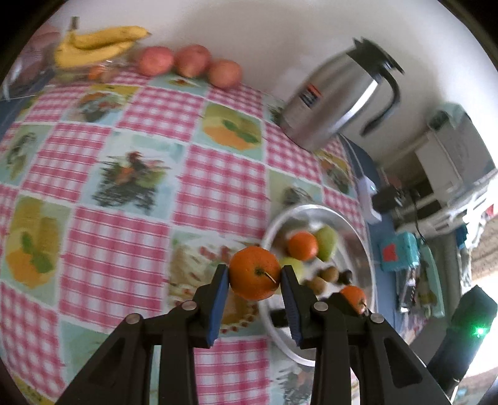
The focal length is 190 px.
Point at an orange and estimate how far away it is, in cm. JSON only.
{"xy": [253, 269], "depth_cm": 11.5}
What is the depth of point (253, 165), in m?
0.287
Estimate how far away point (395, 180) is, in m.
0.566
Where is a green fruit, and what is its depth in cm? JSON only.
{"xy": [327, 238], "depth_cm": 25.8}
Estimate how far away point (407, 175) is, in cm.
63.0
